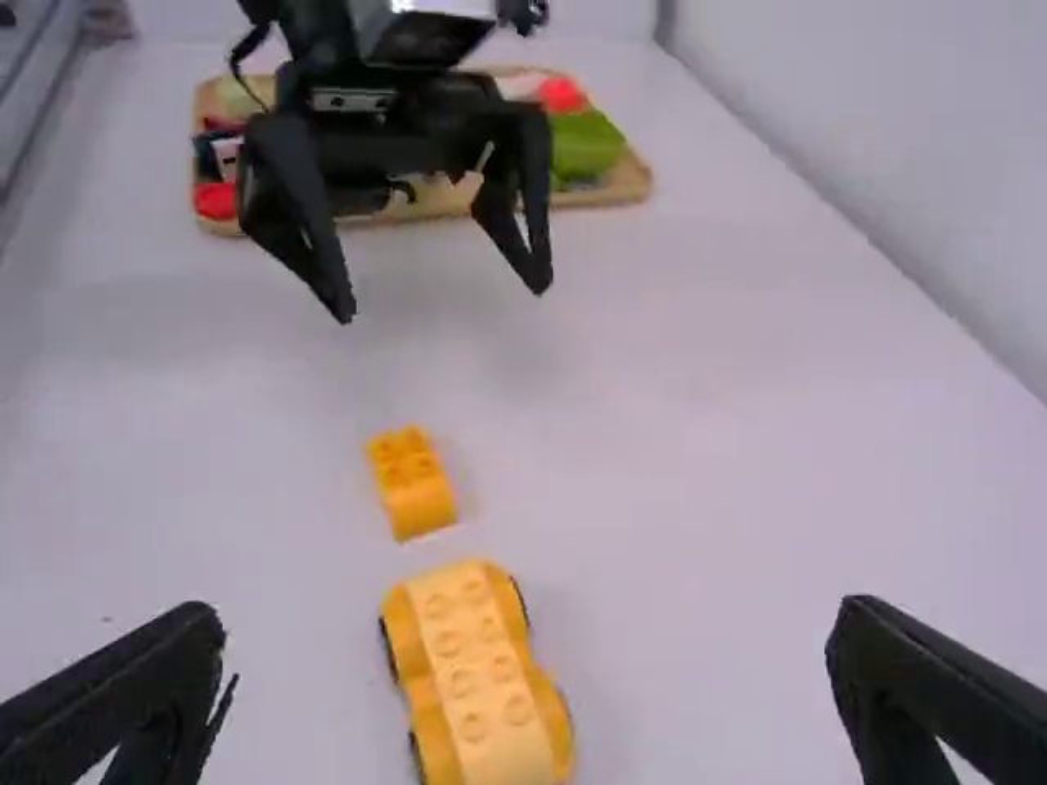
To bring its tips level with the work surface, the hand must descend 0.192 m.
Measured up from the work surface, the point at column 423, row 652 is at 0.033 m.
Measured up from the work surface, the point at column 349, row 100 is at 0.166 m.
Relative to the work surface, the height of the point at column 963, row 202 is 0.058 m.
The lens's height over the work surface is 0.285 m.
